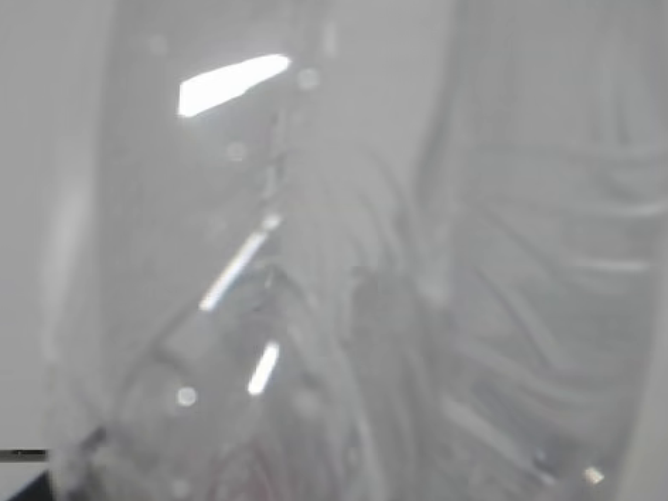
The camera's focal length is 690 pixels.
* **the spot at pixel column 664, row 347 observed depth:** 11.1 in
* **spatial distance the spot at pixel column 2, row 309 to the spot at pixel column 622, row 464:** 11.7 in
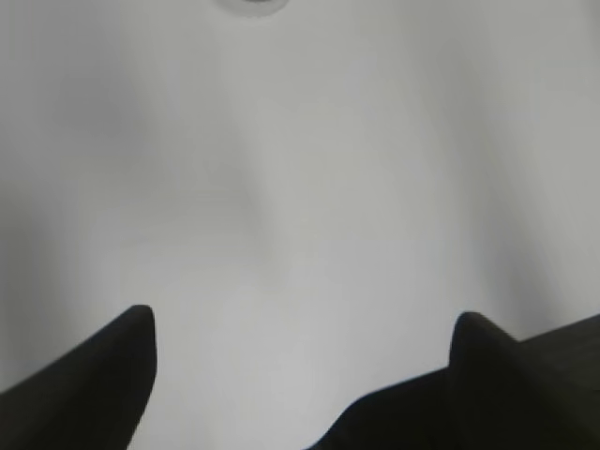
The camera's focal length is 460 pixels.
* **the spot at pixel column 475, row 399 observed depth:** 3.8 in
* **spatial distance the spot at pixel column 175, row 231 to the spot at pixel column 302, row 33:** 7.1 in
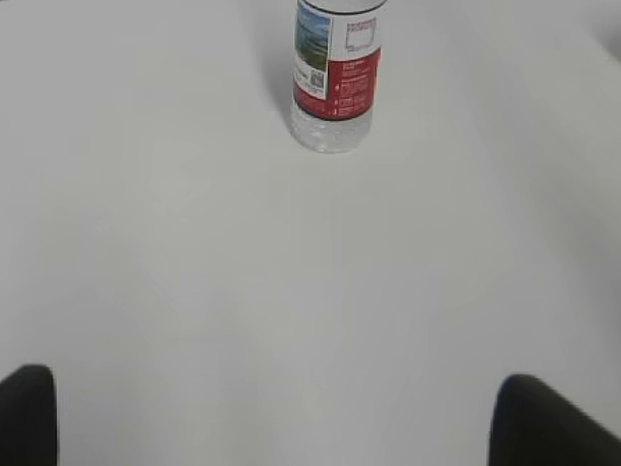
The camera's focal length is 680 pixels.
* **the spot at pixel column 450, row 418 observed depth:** 14.9 in
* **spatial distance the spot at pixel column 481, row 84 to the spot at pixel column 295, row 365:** 12.6 in
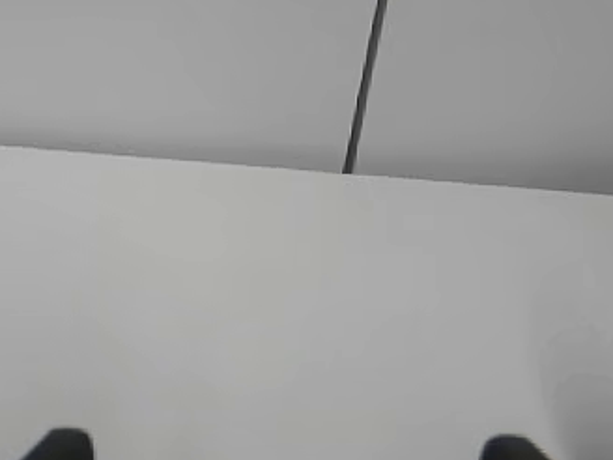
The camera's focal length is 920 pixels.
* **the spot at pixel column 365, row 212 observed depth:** 23.7 in
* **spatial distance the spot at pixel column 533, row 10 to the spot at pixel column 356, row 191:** 6.4 in
